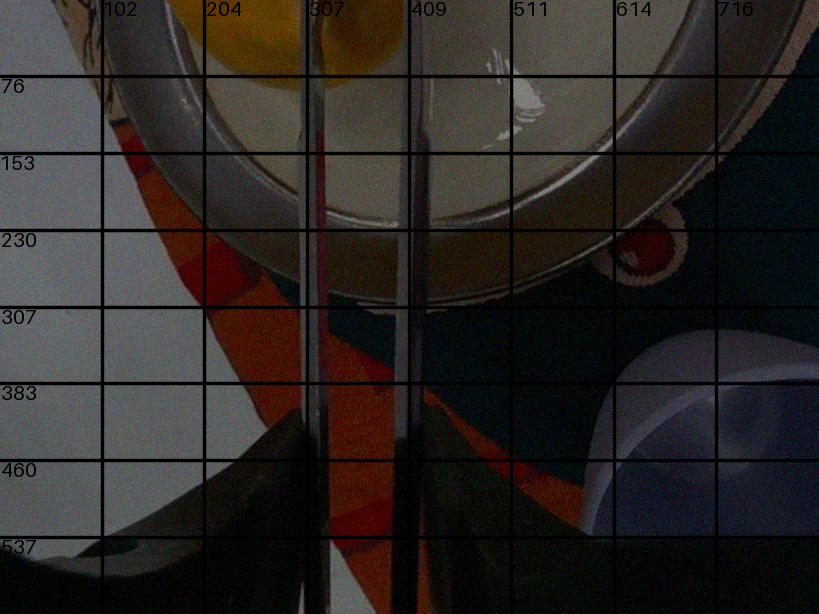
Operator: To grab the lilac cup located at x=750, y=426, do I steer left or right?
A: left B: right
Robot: B
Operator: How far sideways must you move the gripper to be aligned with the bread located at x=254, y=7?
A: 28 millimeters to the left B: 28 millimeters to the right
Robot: A
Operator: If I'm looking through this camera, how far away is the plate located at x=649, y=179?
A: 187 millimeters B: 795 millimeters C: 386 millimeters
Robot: A
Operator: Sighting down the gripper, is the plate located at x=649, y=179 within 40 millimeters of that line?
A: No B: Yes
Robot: A
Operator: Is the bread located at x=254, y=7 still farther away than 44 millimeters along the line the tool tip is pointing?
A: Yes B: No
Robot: A
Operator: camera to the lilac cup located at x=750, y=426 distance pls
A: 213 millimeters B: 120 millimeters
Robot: A
